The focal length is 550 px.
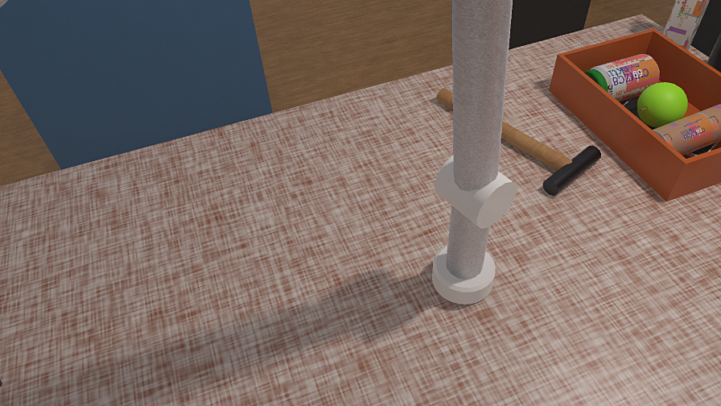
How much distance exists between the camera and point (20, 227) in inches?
32.89

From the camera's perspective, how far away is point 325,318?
70.0cm

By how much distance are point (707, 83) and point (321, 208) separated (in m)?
0.664

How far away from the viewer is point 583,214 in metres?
0.796

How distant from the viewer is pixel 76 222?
83.6cm

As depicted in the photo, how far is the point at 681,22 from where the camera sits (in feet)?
3.231

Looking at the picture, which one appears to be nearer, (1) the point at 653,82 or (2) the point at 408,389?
(2) the point at 408,389

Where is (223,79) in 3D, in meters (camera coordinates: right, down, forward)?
(-0.474, -0.427, 1.911)

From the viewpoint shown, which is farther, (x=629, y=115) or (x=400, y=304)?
(x=629, y=115)

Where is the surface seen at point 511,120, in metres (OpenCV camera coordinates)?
(0.259, -0.142, 0.949)

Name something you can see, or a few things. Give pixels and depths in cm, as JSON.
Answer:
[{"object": "hammer", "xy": [542, 153], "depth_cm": 85.7}, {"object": "jar", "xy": [626, 76], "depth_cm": 91.3}]

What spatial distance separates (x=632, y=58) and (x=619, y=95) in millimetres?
73

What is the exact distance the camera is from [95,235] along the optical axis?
0.816 m

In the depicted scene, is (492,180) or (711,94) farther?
(711,94)

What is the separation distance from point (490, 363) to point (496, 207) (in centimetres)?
19.3

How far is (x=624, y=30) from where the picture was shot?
1127 mm

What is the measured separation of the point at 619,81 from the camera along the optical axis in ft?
2.985

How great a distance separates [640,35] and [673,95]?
0.606 feet
